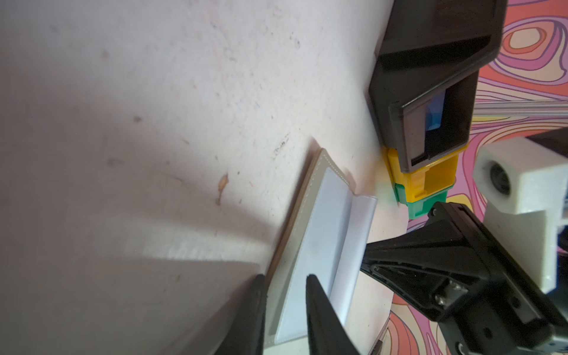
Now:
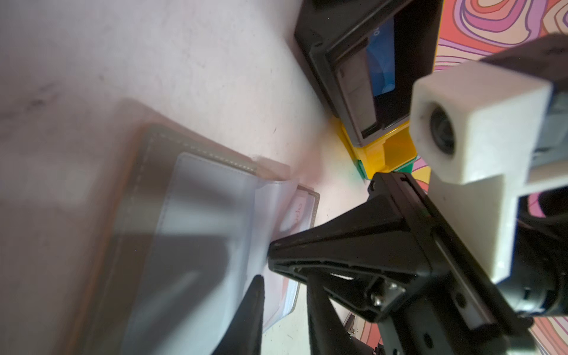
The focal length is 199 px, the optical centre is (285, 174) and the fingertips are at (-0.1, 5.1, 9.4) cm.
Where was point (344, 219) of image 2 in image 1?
[414, 234]
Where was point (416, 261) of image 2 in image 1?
[478, 268]
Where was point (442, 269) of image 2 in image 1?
[499, 277]
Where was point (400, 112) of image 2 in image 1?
[444, 146]
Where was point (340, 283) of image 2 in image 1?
[409, 285]
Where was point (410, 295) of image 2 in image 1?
[471, 297]
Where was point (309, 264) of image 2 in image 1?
[388, 264]
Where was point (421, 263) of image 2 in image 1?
[482, 270]
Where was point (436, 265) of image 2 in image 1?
[494, 273]
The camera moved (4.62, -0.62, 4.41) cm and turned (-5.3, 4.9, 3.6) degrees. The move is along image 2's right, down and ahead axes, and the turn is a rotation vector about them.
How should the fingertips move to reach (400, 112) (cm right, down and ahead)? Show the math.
Match in image 1: (444, 146)
Lens distortion: small
Corrected for the turn = (444, 146) rotated by (5.3, -4.9, -3.6) degrees = (418, 120)
Parallax in x = 418 − 400 = 18 px
Pixels from centre = 418 − 285 = 133 px
Depth = (focal length × move right − pixels from centre × move ahead) ÷ parallax = (199 × 4.62 − 133 × 4.41) ÷ 18 = (919.38 − 586.53) ÷ 18 = 332.85 ÷ 18 = 18.5 cm
Right of the camera ≈ 10.8 cm
Down from the camera ≈ -5.4 cm
Offset = (right, down, depth) − fingertips = (10.8, -5.4, 18.5) − (-0.1, 5.1, 9.4) = (10.9, -10.5, 9.1) cm
Would closing now pinch that exact spot? no
